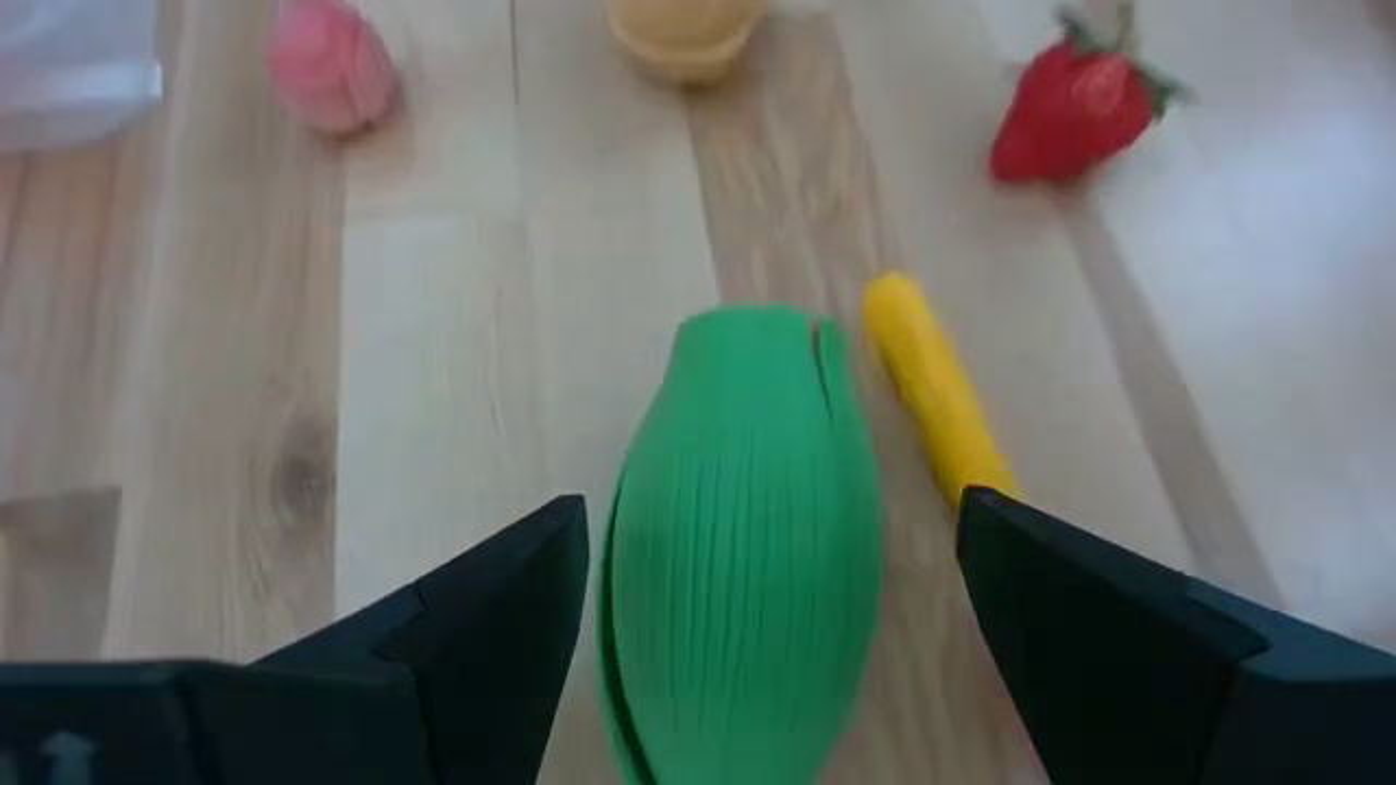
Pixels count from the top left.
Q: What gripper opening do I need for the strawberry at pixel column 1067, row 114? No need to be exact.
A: 3 cm
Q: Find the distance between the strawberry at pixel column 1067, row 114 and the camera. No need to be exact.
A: 16 cm
